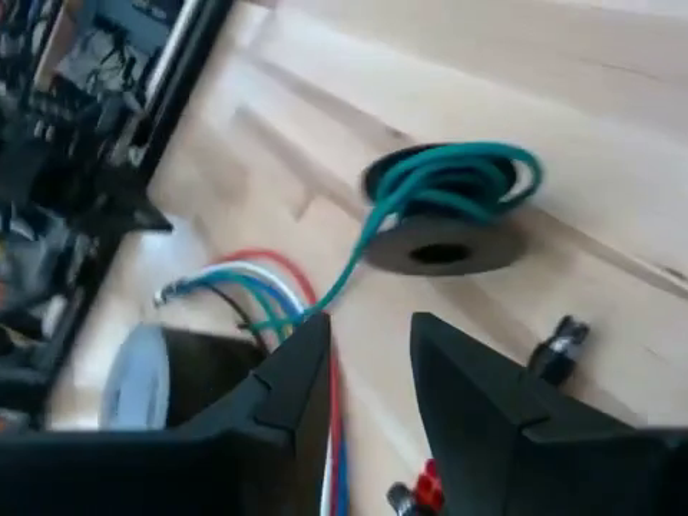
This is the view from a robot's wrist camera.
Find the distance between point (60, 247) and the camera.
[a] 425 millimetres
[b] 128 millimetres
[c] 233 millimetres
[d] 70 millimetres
[a]
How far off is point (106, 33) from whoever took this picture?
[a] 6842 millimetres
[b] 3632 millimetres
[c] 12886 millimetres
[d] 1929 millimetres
[d]
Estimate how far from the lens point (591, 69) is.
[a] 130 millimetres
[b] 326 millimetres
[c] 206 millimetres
[c]
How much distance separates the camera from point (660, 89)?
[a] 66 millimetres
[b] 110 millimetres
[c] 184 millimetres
[c]
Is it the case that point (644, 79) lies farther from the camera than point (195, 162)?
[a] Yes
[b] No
[b]
